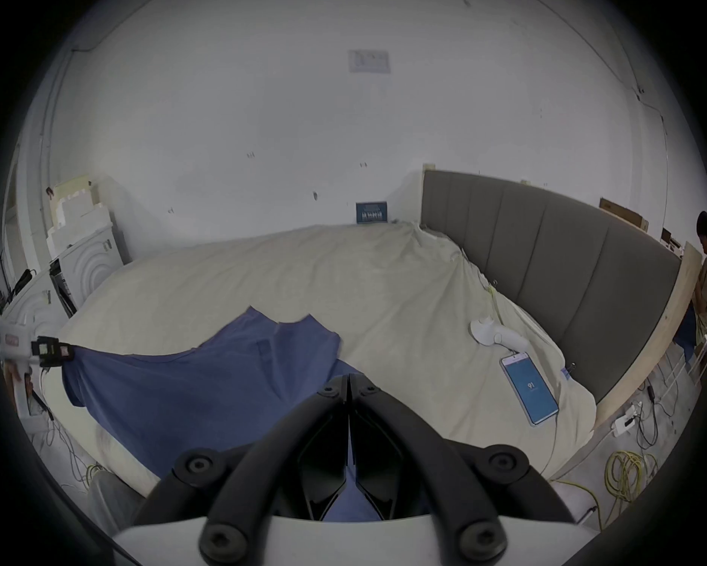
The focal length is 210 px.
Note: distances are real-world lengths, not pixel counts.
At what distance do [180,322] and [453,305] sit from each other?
725 millimetres

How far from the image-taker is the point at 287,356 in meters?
0.385

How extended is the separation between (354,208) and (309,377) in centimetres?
100.5

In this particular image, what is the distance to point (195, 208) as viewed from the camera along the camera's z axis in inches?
40.80

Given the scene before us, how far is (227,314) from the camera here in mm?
499

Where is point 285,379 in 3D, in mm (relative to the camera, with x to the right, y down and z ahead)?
(-120, 171, 341)

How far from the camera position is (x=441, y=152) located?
3.353 feet

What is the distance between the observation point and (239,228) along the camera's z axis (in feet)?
3.747

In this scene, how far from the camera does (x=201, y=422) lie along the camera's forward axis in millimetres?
250

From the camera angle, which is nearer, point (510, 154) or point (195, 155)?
point (195, 155)

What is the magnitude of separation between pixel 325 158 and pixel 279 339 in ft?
3.188

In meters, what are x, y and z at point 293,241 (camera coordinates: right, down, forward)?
(-0.274, -0.190, 0.947)

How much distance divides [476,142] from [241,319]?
1.489 metres

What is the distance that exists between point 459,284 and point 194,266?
1023mm

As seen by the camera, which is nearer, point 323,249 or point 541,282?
point 541,282

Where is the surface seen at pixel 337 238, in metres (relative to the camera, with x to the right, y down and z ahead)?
(-0.072, -0.194, 0.930)

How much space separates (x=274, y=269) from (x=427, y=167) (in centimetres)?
91.9

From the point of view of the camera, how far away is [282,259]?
2.543 feet

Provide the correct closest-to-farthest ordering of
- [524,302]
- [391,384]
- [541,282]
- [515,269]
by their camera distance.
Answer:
1. [391,384]
2. [541,282]
3. [524,302]
4. [515,269]

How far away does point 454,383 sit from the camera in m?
0.314

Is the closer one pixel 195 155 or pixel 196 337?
pixel 196 337

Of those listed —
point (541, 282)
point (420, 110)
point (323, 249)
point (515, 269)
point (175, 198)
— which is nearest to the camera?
point (541, 282)

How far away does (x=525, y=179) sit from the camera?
1094 mm
